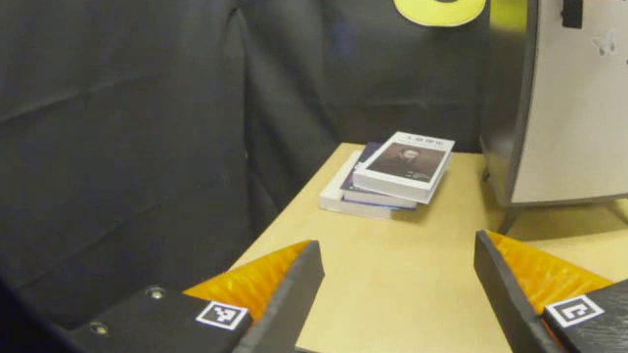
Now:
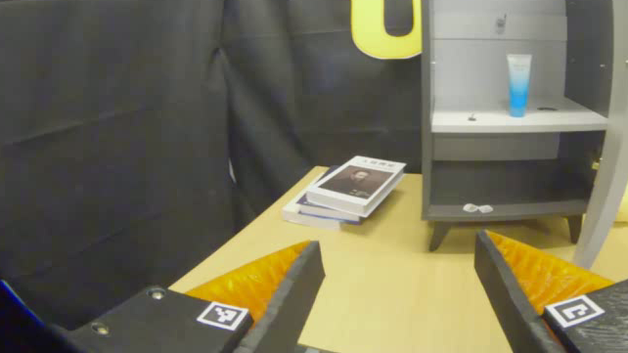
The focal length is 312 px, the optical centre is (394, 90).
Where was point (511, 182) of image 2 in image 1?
hidden
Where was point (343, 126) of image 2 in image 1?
[376, 98]
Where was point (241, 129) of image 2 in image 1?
[258, 102]
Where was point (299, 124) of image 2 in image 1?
[326, 95]
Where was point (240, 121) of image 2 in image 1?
[257, 93]
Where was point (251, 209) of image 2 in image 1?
[268, 194]
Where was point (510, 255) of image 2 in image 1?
on the gripper
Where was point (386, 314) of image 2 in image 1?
[468, 313]
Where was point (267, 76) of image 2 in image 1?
[292, 42]
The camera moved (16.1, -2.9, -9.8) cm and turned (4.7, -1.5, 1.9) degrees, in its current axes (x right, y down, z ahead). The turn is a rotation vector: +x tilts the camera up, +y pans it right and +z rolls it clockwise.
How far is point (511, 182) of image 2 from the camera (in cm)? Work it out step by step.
Same point in image 1: hidden, so can't triangulate
Depth by eye: about 71.1 cm
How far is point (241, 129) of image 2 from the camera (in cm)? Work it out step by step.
Same point in image 1: (258, 102)
Lens distortion: too large to triangulate
Depth by eye: about 112.7 cm
